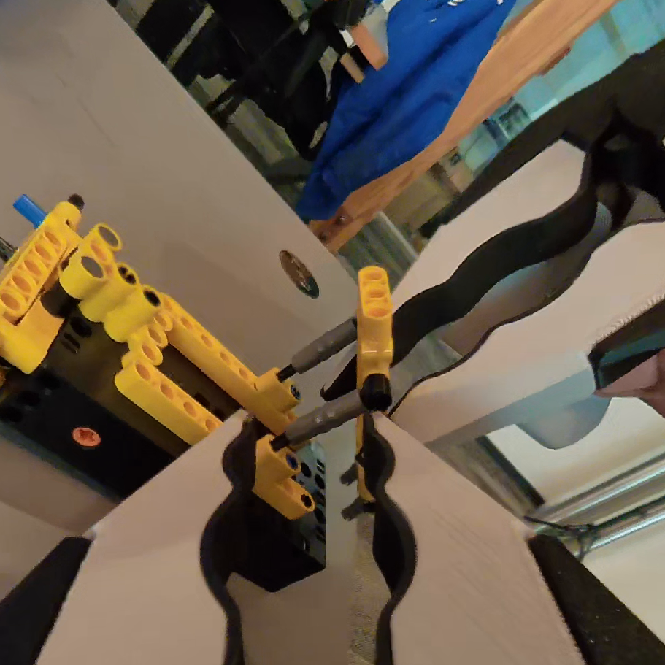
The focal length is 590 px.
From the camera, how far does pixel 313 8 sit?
54.99 inches

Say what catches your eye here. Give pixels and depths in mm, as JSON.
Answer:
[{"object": "grey pin", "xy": [324, 417], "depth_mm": 158}]

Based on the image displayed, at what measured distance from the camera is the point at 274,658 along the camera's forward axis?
16.8cm

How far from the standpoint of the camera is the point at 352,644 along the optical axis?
0.22 metres

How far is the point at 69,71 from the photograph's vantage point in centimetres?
30.7

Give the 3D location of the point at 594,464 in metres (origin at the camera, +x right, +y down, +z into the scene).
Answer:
(1.338, 0.704, 2.961)

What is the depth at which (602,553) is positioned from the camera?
2664 mm

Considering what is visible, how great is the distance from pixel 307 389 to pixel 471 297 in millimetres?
124

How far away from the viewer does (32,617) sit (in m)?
0.07

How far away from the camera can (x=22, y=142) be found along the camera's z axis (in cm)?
24.1

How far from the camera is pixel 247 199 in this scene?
389 millimetres

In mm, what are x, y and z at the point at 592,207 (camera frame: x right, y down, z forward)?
(74, -32, 186)
